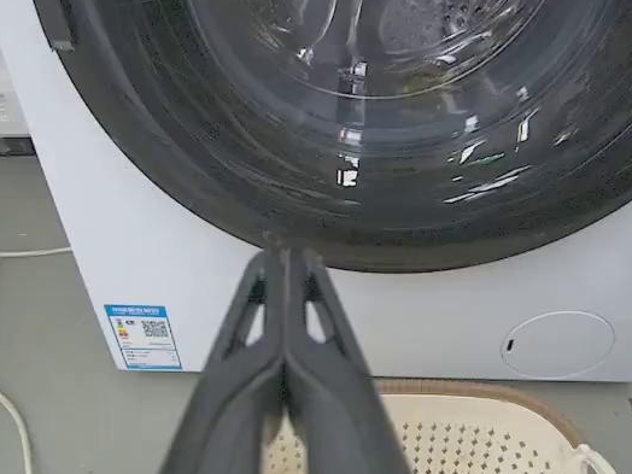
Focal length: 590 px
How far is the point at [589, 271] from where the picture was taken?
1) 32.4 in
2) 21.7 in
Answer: 2) 21.7 in
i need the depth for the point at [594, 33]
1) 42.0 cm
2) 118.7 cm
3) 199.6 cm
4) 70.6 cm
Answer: 1) 42.0 cm
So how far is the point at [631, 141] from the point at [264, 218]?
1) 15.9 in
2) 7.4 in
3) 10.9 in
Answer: 3) 10.9 in
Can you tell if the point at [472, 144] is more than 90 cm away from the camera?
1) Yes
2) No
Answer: 2) No
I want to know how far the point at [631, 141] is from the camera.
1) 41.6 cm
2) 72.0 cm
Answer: 1) 41.6 cm
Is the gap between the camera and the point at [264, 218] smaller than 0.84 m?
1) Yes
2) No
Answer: 1) Yes
